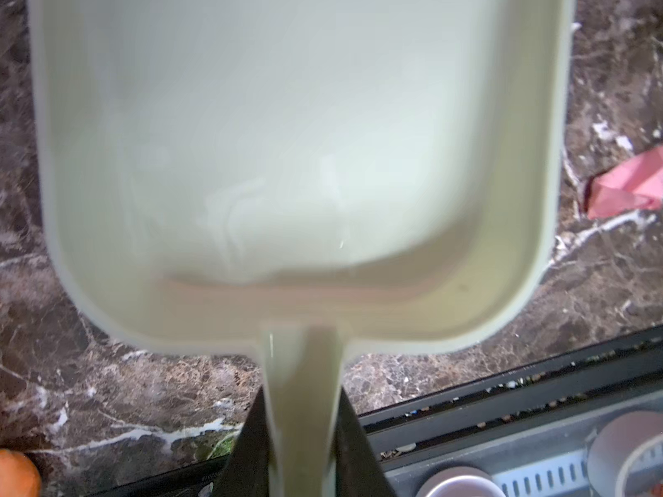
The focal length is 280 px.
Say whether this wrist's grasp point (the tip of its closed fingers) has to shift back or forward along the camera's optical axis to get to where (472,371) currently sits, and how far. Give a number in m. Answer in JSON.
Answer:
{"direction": "forward", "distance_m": 0.181}

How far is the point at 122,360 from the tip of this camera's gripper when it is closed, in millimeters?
226

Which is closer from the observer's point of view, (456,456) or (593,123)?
(593,123)

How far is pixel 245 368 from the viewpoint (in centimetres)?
24.6

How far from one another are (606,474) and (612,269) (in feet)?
0.557

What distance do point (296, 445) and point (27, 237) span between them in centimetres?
28.3

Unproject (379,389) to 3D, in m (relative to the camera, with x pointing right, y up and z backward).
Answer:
(0.042, -0.121, -0.266)

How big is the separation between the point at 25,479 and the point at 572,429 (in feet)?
1.617

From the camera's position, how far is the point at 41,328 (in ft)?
0.714

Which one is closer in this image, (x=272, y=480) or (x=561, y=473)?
(x=272, y=480)

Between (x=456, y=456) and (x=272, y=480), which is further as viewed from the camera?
(x=456, y=456)

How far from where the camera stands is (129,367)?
0.763 ft

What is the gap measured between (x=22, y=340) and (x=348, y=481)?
31.6 cm

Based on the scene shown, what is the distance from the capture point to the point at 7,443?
0.744 feet

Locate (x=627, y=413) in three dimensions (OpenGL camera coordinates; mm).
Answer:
(271, -143, -295)

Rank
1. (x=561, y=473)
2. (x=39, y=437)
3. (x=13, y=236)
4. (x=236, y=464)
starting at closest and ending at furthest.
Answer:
(x=236, y=464) → (x=13, y=236) → (x=39, y=437) → (x=561, y=473)

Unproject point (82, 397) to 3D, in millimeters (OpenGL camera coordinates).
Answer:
(-224, -126, -231)

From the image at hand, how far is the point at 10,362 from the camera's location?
21.8 centimetres

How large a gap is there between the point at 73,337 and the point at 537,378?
0.423 metres

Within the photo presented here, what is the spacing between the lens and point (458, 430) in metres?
0.285

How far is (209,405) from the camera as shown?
0.810ft

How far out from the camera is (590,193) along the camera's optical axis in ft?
0.872

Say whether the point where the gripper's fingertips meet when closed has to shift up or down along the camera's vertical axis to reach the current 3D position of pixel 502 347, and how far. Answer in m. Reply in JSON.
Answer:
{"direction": "down", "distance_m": 0.036}

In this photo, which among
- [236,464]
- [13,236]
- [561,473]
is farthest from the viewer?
[561,473]

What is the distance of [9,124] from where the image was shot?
0.193 metres

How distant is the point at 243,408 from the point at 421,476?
0.179m

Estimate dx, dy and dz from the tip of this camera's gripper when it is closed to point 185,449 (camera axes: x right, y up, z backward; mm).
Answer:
(-124, -126, -155)
